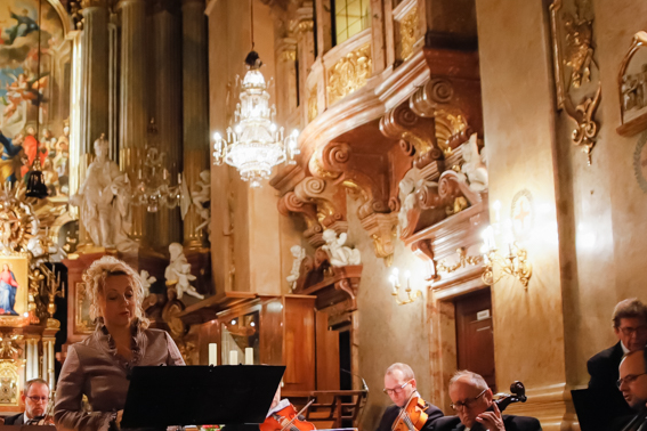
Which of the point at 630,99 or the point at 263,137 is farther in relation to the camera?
the point at 263,137

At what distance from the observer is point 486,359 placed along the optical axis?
10927 mm

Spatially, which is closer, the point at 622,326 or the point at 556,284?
the point at 622,326

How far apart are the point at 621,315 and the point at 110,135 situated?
14614mm

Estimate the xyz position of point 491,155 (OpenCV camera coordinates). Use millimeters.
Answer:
(1602, -560, 9550)

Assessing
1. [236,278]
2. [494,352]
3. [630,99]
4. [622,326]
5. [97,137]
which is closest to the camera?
[622,326]

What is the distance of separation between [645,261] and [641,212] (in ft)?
1.28

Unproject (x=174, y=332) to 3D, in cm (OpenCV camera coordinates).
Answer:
(-276, 216, 1677)

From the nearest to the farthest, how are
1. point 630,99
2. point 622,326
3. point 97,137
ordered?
point 622,326 → point 630,99 → point 97,137

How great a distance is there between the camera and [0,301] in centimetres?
1622

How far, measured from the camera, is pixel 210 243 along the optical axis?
17067mm

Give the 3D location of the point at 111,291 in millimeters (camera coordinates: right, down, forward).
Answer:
(-832, 294, 3536)

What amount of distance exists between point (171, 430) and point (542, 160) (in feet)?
19.8

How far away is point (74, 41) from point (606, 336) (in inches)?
559

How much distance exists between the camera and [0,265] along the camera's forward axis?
53.6ft

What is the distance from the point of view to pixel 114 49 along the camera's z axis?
745 inches

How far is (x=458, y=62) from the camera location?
10.8 metres

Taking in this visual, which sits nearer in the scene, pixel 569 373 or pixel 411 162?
pixel 569 373

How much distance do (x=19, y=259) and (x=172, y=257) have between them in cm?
287

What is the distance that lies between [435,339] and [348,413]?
178cm

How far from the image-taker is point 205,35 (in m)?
18.8

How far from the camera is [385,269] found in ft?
41.9

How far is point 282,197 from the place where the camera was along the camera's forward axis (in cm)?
1458
